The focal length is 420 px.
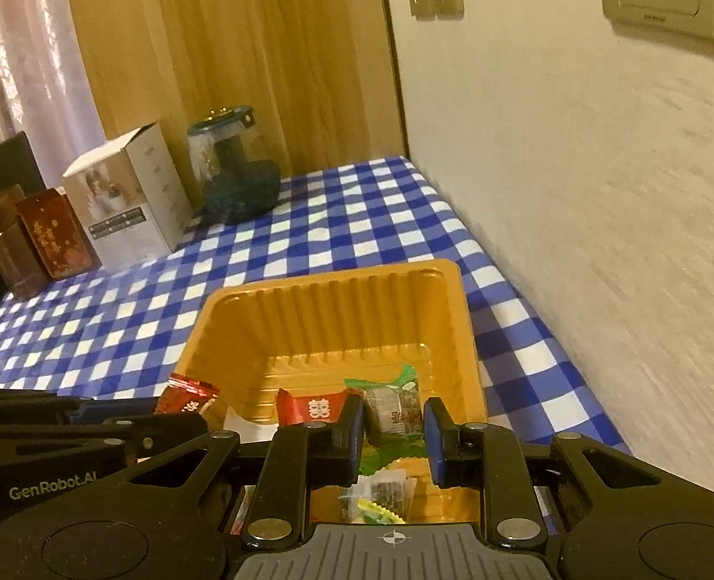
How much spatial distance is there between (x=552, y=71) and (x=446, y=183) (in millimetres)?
320

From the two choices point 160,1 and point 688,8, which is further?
point 160,1

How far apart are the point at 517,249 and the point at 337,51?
457mm

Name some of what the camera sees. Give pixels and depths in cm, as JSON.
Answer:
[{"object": "red double-happiness candy", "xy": [315, 409], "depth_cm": 28.3}, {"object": "tray", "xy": [338, 288], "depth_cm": 34.5}, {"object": "green-edged snack packet", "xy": [395, 406], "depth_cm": 13.9}]

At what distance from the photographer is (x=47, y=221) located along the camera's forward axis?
0.57 m

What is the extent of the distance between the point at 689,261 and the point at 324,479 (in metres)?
0.19

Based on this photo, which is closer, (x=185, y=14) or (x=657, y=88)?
(x=657, y=88)

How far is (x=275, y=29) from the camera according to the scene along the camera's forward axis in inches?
22.49

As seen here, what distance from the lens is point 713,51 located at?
0.10m

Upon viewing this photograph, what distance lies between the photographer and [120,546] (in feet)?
0.15

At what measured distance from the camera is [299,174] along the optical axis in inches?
28.51

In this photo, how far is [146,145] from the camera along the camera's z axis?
0.56 metres

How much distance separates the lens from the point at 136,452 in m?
0.14

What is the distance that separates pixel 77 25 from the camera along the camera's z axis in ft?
1.60

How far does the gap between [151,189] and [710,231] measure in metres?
0.64

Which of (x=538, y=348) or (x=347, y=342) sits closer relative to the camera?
(x=538, y=348)

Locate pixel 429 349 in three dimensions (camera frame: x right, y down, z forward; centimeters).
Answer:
(5.9, 4.9, 34.5)

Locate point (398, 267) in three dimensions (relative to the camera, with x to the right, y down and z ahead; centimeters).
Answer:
(3.3, -1.8, 34.2)
